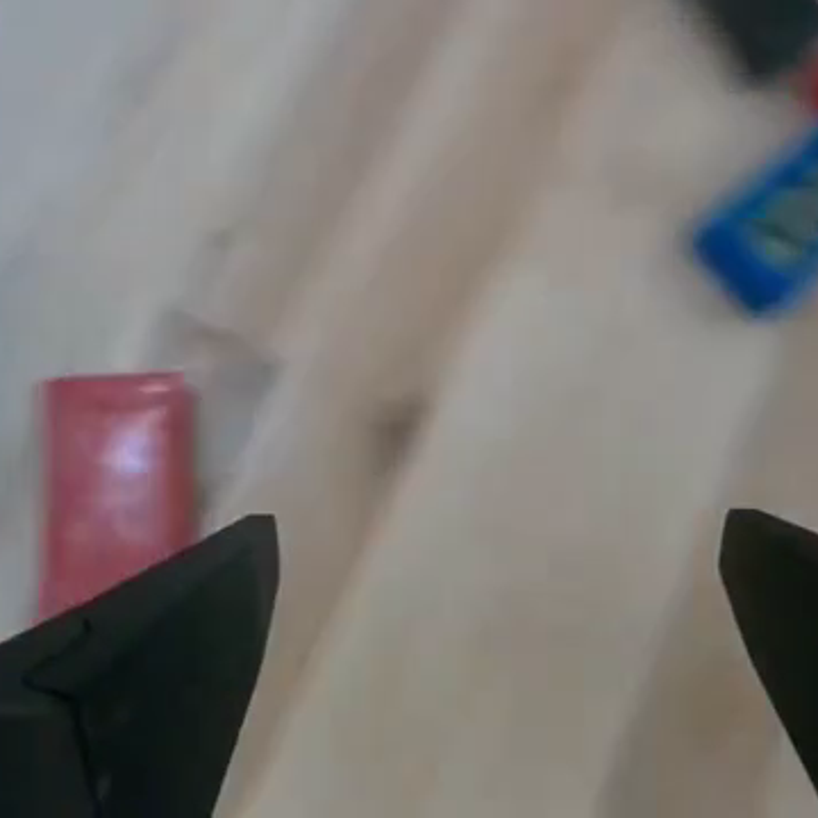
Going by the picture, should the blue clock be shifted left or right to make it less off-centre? left
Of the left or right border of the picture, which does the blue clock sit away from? left
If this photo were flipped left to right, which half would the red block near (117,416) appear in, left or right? right
